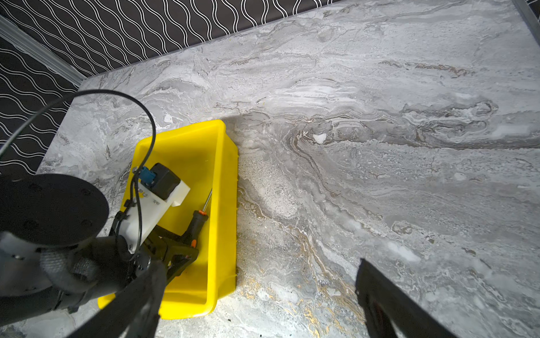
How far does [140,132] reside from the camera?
468mm

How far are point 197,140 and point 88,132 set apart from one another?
451mm

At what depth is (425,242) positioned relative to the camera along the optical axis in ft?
0.787

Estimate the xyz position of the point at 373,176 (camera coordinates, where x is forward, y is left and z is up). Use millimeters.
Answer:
(281, -146, -9)

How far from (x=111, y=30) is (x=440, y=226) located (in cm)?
87.2

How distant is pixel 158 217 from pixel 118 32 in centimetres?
63.3

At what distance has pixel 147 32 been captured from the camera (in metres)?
0.545

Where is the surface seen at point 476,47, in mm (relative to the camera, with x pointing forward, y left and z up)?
(297, -309, 171)

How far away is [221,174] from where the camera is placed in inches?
10.46

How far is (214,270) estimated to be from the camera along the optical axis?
22.6 cm

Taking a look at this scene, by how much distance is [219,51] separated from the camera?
1.586 feet

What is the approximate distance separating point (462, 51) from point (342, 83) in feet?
0.564

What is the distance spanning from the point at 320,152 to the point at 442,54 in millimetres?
239

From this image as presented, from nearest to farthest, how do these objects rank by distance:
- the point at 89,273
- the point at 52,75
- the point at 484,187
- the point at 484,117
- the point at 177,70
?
the point at 89,273, the point at 484,187, the point at 484,117, the point at 177,70, the point at 52,75

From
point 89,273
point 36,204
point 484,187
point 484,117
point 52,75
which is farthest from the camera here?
point 52,75

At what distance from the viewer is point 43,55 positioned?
612 mm

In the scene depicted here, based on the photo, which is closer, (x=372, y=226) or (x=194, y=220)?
(x=372, y=226)

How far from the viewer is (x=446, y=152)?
26.4cm

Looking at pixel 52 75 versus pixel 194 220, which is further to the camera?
pixel 52 75

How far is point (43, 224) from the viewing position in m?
0.124

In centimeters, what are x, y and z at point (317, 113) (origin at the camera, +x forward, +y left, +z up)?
(34.0, -8.2, 9.2)

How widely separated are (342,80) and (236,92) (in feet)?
0.703
